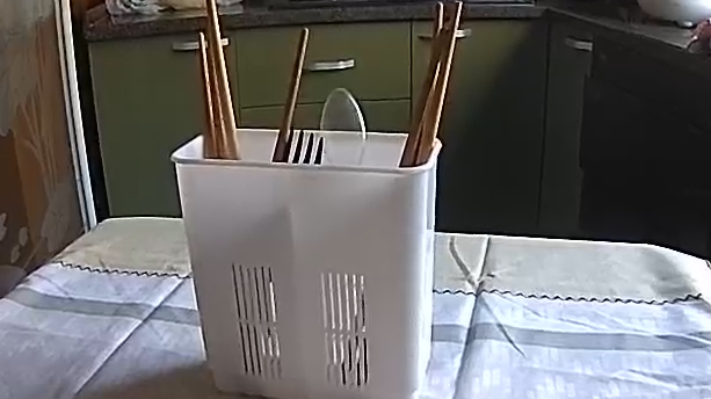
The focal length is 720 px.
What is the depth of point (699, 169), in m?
1.244
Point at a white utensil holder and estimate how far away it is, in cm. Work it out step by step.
Location: (312, 263)
Endpoints: (192, 266), (431, 275)
Span in pixels = √((431 - 192)² + (275 - 266)²) = 239 px
Real span ≈ 13.8 cm
Depth = focal length · real span / span in pixels = 720 · 13.8 / 239 = 41.6 cm
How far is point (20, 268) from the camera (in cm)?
127.6
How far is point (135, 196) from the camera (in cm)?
194.1
